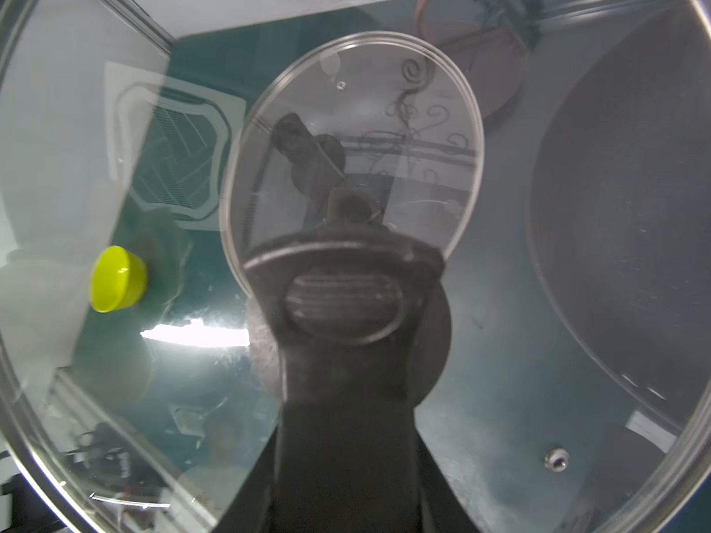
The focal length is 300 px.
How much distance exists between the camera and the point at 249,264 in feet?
0.211

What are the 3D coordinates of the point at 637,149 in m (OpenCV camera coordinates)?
(0.250, -0.097, 0.285)

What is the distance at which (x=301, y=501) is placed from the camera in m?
0.063

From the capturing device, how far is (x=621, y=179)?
290 millimetres

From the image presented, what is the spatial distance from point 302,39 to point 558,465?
64.9 cm

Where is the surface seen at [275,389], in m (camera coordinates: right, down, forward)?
(-0.020, 0.029, 0.075)

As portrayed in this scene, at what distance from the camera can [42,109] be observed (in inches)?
20.20

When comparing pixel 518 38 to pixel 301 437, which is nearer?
pixel 301 437

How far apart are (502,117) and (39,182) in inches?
31.22

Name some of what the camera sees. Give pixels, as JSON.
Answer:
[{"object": "glass", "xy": [88, 368]}]

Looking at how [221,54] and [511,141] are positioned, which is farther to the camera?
[221,54]

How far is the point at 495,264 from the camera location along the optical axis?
0.328 metres

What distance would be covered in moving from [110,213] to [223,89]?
14.58 inches

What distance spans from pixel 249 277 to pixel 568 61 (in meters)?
0.425

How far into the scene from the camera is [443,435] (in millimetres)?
316

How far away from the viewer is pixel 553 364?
0.293 metres

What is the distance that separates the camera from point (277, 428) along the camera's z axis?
0.073 meters

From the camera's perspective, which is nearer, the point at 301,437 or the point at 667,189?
the point at 301,437
